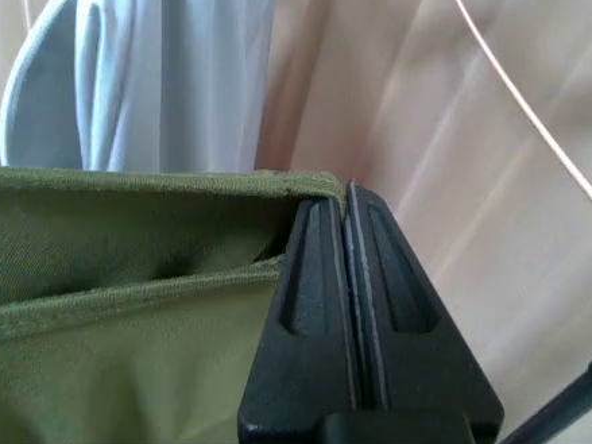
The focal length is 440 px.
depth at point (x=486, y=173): 53.4 cm
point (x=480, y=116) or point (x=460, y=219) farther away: point (x=460, y=219)
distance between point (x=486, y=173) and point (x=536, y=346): 30.4 cm
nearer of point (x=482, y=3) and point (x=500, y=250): point (x=482, y=3)
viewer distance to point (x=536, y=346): 65.0 cm
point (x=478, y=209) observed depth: 56.6 cm
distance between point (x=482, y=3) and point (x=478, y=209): 25.1 cm
